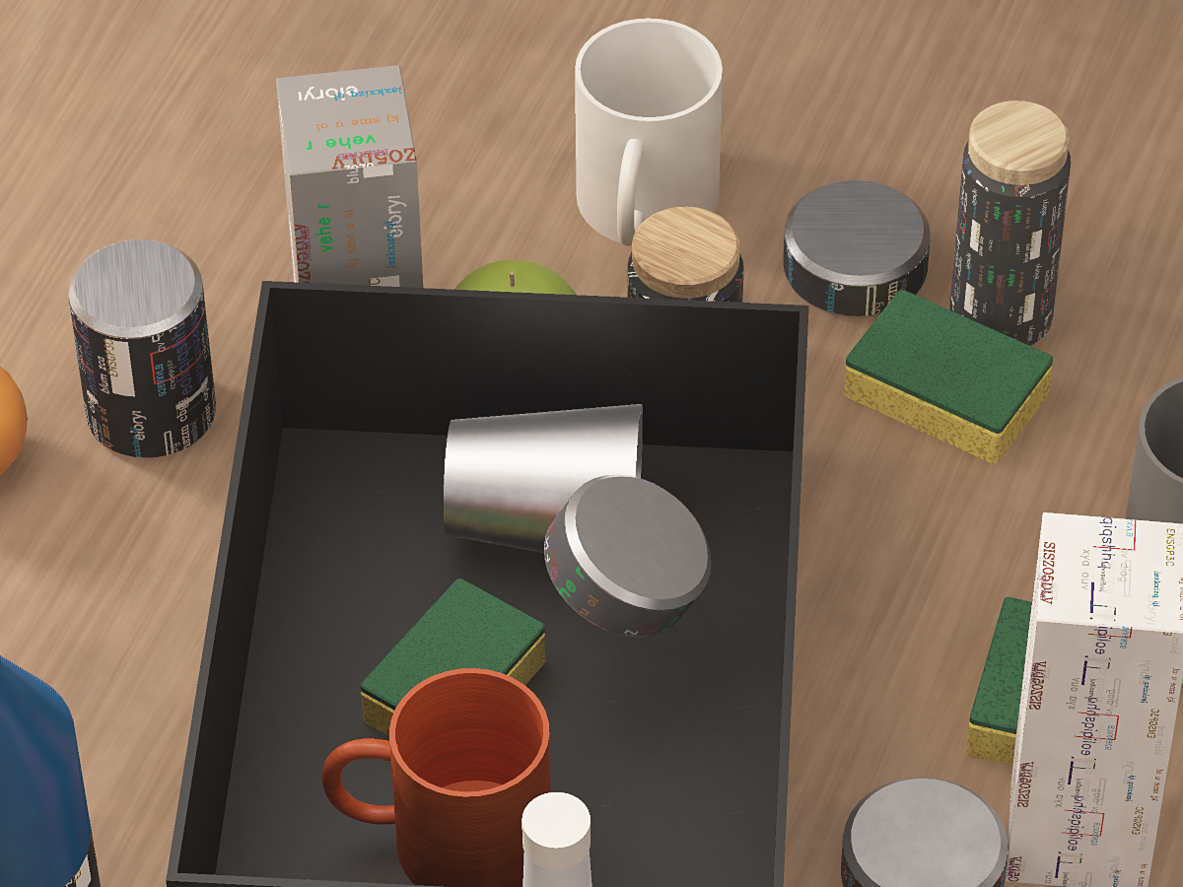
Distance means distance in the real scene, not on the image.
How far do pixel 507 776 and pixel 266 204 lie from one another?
461 millimetres

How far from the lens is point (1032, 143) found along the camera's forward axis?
232.2 centimetres

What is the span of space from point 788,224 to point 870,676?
312mm

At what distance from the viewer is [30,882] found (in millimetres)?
1977

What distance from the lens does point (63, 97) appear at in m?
2.568

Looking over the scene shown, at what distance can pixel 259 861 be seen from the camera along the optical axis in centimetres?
219.1

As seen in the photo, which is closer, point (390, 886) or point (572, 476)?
point (390, 886)

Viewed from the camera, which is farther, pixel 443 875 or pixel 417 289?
pixel 417 289

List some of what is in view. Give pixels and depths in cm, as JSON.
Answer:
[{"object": "box", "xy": [350, 178], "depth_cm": 226.9}, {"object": "jar", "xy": [1011, 219], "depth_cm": 233.7}]

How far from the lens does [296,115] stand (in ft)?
7.510

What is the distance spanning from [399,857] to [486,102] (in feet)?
1.864

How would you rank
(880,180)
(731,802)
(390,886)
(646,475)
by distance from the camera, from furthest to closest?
(880,180), (646,475), (731,802), (390,886)

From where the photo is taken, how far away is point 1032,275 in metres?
2.375

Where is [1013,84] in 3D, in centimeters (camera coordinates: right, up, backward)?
(25.9, 22.0, -257.1)

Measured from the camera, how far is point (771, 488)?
2.357m

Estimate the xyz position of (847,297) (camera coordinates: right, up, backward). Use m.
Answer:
(0.148, 0.085, -2.428)

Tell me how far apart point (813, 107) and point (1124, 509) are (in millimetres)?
359

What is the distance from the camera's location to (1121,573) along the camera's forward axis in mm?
2037
